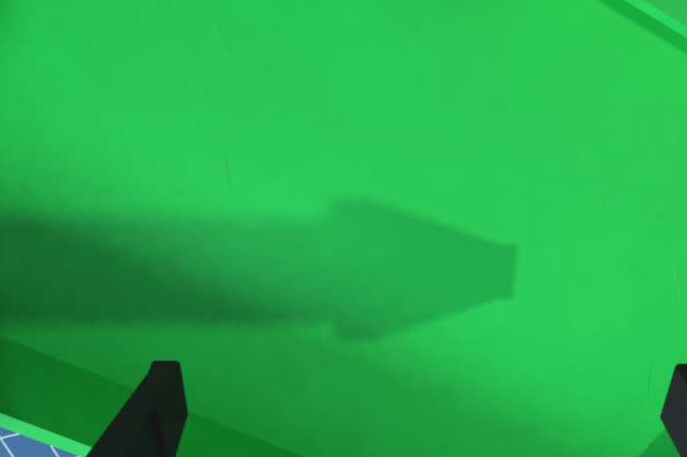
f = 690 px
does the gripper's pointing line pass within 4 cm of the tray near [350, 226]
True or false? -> true
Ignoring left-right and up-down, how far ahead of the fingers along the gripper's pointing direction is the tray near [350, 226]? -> 4.8 cm
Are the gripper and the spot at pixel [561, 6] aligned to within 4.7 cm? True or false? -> false
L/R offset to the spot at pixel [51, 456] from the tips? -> 11.6 cm left
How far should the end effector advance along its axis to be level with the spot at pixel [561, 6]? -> 5.2 cm
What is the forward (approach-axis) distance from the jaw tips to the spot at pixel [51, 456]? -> 4.8 cm
